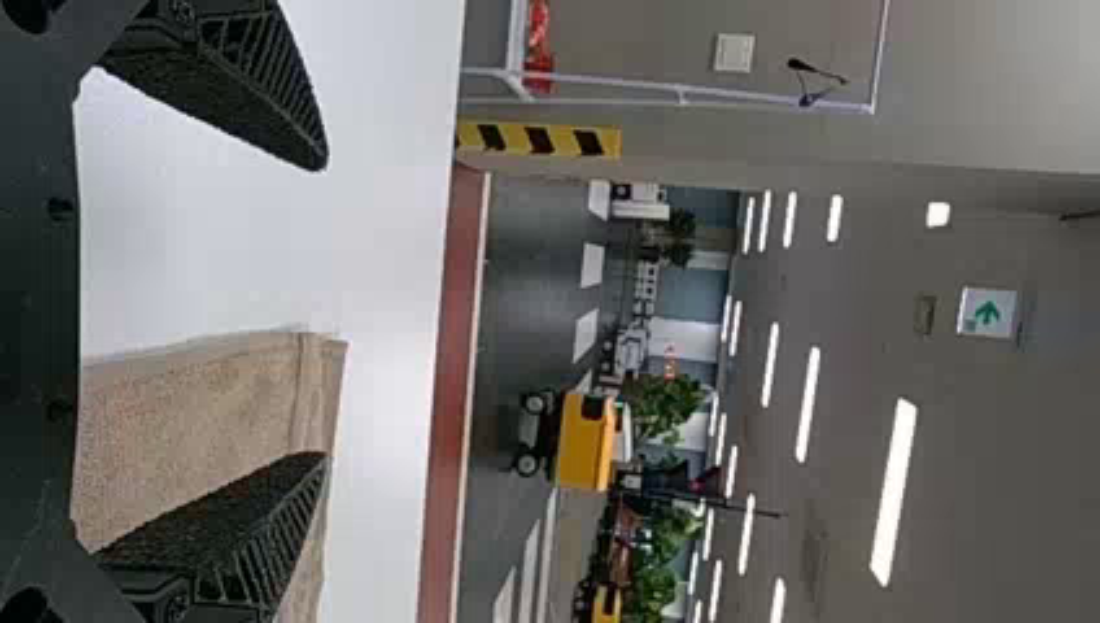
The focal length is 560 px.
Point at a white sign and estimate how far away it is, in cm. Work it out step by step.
Location: (987, 307)
Endpoints: (986, 334), (990, 290)
Span in the image = √((990 − 986)² + (334 − 290)²) = 44 px
Physical span ≈ 20.9 cm
Depth = focal length × physical span ÷ span in the image = 560 × 20.9 ÷ 44 = 266.0 cm
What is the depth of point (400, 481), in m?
0.53
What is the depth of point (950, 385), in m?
3.22
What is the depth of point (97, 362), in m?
0.23
